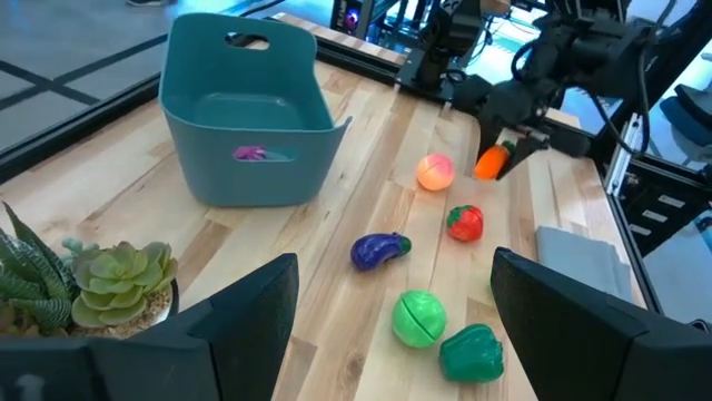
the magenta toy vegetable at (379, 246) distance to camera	38.2 centimetres.
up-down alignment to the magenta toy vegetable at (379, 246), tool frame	11.7 centimetres down.
